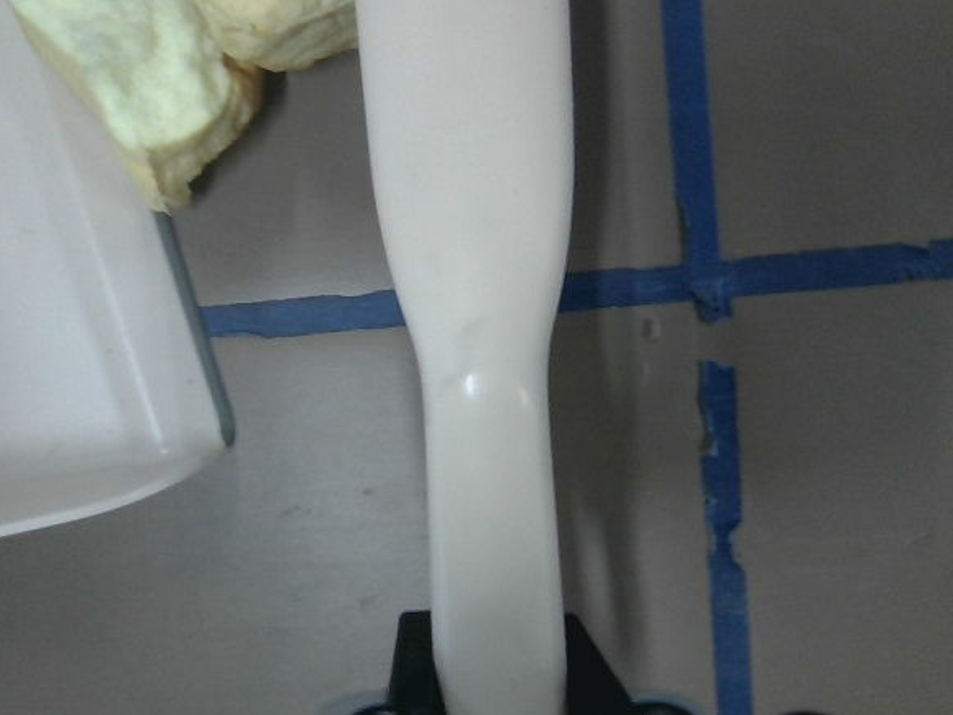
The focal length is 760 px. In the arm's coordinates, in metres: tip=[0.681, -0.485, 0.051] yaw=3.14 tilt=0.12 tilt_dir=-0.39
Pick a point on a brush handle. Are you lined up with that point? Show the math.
Brush handle: at (466, 74)
Where the gripper would land: (490, 660)
Gap right in the picture ~ -0.001 m
Gap up in the picture ~ 0.113 m
Picture right, in the arm's axes = (cos(yaw), sin(yaw)) = (cos(3.14), sin(3.14)) = (-1.000, 0.002)
Picture up, in the arm's axes = (-sin(yaw), cos(yaw)) = (-0.002, -1.000)
Move = gap right * picture right + gap up * picture up = -0.001 * (-1.000, 0.002) + 0.113 * (-0.002, -1.000) = (0.001, -0.113) m
Goal = tip + move = (0.681, -0.485) + (0.001, -0.113) = (0.682, -0.598) m
Length of the move = sqrt(0.001**2 + (-0.113)**2) = 0.113 m
Lined up (within 0.02 m)? 0.113 >= 0.02, so no
